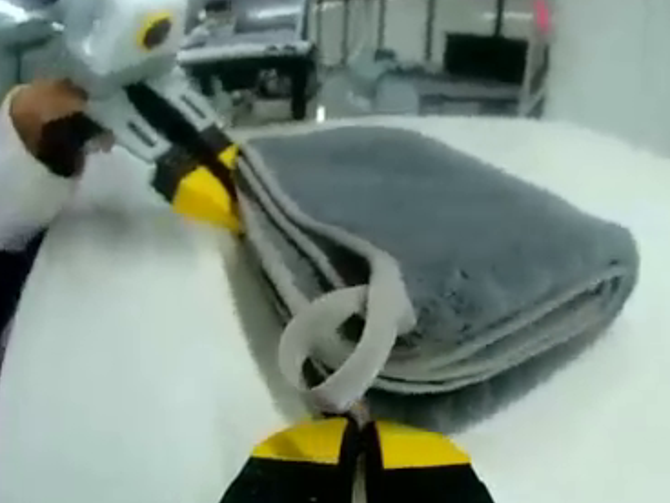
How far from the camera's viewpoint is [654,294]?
0.646ft

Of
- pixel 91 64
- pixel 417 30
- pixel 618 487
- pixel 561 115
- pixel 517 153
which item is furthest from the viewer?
pixel 417 30

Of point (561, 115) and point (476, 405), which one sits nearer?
point (476, 405)

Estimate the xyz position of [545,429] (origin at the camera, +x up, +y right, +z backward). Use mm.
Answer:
(-70, 81, -122)

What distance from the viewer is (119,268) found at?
215mm

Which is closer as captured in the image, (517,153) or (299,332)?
(299,332)

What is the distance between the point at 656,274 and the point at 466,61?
353.7cm

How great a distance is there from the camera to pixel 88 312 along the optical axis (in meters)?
0.177

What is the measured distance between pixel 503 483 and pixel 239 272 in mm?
172

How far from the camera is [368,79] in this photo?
225.7 centimetres

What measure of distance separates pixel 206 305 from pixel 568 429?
0.582ft

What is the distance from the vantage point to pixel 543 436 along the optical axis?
0.120 metres

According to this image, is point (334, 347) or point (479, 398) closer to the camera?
point (334, 347)

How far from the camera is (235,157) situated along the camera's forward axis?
9.22 inches

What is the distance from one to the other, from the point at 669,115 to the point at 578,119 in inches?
26.75

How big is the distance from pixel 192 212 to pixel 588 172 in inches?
20.08

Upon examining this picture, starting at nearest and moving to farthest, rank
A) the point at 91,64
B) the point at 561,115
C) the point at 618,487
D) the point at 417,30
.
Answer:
the point at 618,487
the point at 91,64
the point at 561,115
the point at 417,30

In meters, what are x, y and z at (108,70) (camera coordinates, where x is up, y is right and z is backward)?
(0.105, -0.135, -0.181)

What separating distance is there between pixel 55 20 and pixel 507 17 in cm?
391.4

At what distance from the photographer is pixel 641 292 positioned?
19.9 cm

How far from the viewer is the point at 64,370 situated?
14.0 cm

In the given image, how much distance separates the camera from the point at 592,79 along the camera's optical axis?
195.3 centimetres

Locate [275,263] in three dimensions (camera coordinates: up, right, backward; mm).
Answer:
(-5, -23, -151)
